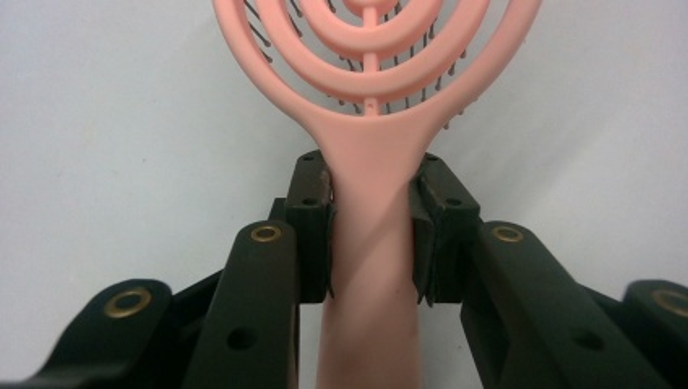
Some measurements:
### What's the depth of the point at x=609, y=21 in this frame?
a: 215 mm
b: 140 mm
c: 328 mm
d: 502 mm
b: 140 mm

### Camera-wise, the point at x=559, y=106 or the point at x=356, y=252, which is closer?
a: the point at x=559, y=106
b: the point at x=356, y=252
b: the point at x=356, y=252

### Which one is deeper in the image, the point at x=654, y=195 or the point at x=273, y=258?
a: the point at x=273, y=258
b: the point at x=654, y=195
b: the point at x=654, y=195

